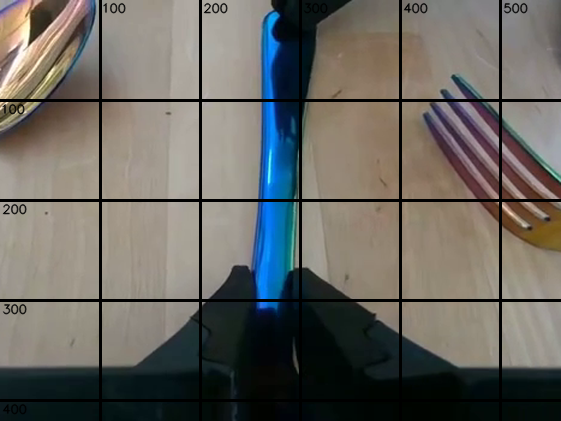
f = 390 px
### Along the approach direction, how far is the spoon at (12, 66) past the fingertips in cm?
~2.6 centimetres

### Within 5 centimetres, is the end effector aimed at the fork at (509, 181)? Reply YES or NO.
NO

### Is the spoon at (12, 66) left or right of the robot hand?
left

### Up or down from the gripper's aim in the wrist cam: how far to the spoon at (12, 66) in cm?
up: 5.9 centimetres

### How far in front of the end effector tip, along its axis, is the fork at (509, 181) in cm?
~1.0 centimetres

